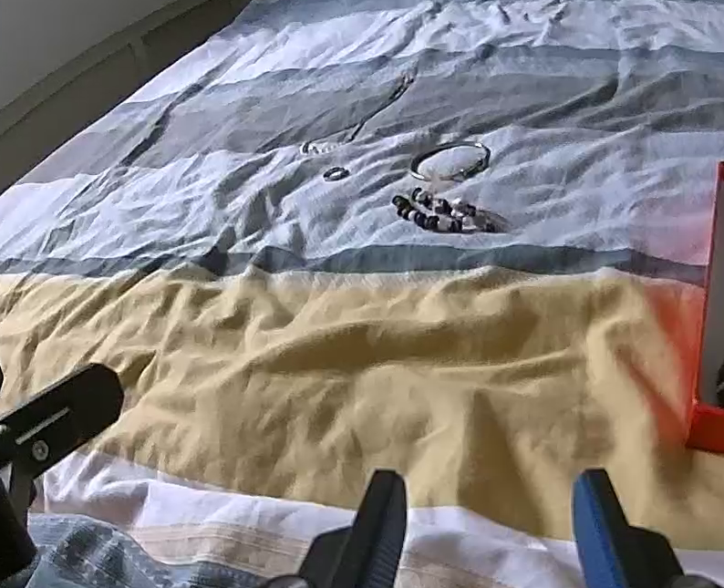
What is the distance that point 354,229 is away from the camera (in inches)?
16.94

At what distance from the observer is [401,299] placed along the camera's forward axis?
35.2 cm

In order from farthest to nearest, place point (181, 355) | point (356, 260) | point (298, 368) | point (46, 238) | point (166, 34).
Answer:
point (166, 34), point (46, 238), point (356, 260), point (181, 355), point (298, 368)

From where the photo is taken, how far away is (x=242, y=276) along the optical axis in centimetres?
42.1

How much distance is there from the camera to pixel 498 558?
0.641ft

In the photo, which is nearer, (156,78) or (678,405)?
(678,405)

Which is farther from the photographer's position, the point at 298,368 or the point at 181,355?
the point at 181,355

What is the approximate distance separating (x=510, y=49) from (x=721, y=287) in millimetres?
501

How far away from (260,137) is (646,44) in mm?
498

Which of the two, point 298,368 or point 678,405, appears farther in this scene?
point 298,368

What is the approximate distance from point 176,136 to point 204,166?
161 mm

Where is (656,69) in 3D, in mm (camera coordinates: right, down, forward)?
(319, -265, 537)

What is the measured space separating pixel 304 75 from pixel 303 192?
37.2 centimetres

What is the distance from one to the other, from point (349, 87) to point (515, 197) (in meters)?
0.361

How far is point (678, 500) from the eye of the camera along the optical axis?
0.644 feet

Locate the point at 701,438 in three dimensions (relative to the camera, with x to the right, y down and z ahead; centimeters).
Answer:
(15.2, 6.6, 21.5)

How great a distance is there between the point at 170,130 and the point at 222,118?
9.4 cm

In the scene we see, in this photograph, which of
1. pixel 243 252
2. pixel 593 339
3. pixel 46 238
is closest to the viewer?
pixel 593 339

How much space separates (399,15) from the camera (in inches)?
37.24

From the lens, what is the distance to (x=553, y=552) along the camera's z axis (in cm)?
20.0

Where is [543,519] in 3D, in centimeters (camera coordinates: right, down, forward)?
(7.5, 9.8, 21.9)

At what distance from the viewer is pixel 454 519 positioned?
21.8 centimetres

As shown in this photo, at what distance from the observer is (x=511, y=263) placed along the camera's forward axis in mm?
346
